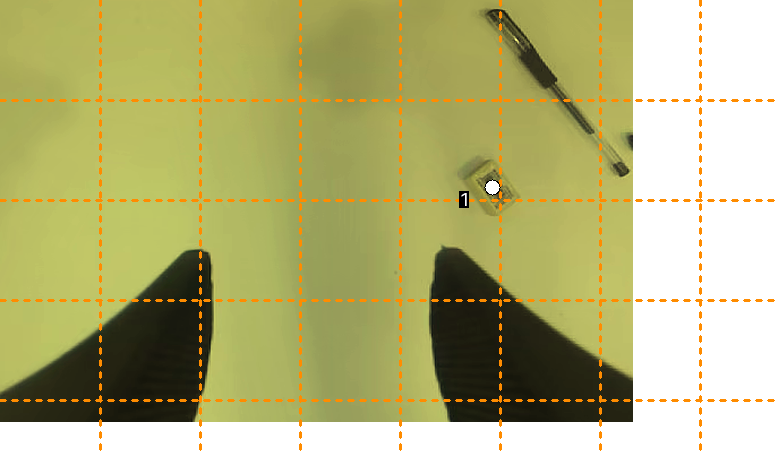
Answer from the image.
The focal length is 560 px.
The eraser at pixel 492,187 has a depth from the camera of 369 millimeters.
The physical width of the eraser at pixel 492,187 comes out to 33 millimeters.
